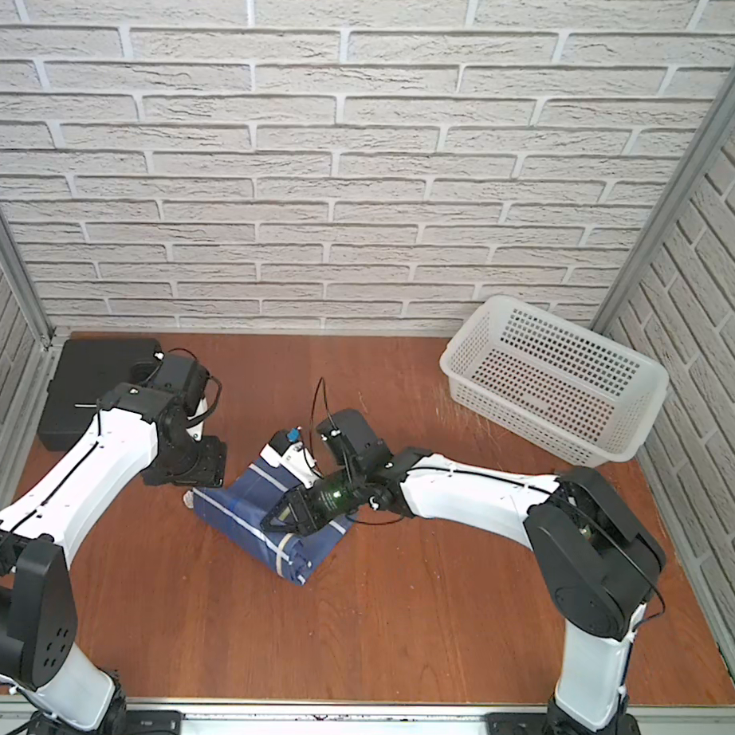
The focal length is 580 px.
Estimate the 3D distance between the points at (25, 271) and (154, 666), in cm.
77.4
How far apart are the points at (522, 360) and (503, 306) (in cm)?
12.1
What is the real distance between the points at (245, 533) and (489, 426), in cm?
51.5
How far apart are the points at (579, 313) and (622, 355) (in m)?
0.19
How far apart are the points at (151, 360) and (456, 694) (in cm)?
75.3
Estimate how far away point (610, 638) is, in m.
0.51
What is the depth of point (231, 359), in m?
1.20
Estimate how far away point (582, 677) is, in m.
0.60
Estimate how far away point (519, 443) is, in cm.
105.5
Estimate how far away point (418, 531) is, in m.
0.95
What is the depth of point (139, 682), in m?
0.81
